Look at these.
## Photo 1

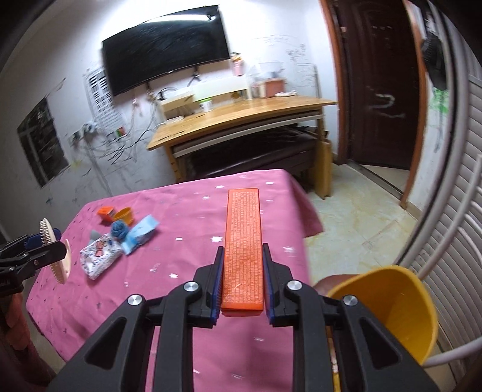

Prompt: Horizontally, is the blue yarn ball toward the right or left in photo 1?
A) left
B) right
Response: A) left

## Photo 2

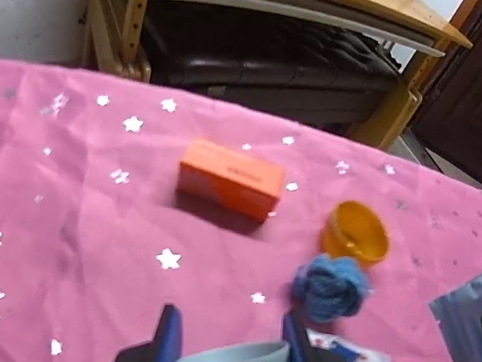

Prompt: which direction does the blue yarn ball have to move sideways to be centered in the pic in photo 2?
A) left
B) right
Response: A) left

